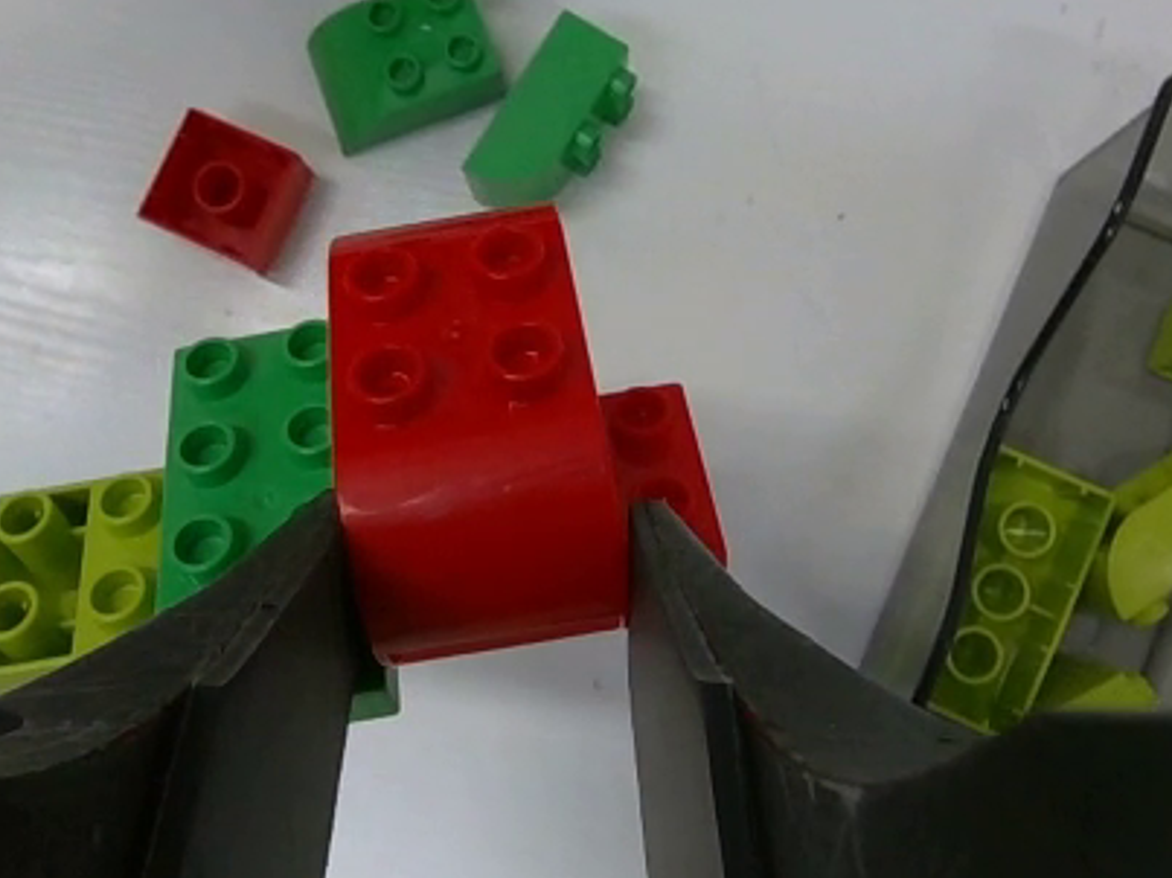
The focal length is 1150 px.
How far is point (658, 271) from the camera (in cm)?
30.3
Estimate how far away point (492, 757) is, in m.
0.292
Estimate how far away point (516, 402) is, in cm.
13.3
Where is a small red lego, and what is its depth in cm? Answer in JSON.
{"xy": [225, 193], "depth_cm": 29.5}
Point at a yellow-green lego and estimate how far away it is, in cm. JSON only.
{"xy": [62, 562], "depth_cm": 17.3}
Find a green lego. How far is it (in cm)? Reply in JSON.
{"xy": [257, 452], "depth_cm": 16.7}
